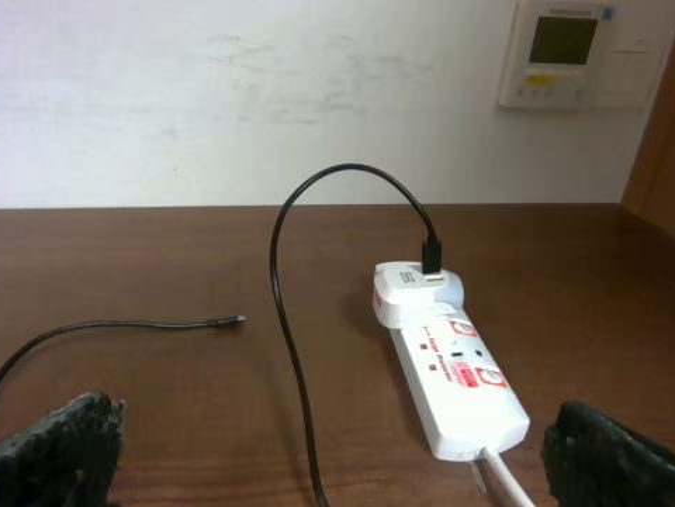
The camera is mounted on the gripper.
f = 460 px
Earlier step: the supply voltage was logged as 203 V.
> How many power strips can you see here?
There is one power strip.
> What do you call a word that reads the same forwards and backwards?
It is called a palindrome.
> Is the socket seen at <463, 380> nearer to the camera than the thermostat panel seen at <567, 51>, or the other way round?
The socket
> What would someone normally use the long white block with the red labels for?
It is a power strip, normally used to supply mains electricity to plugged-in devices.
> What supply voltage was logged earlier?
The supply voltage logged earlier was 203 V.
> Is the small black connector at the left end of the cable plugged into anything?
No, that connector is lying loose and isn't plugged into anything.
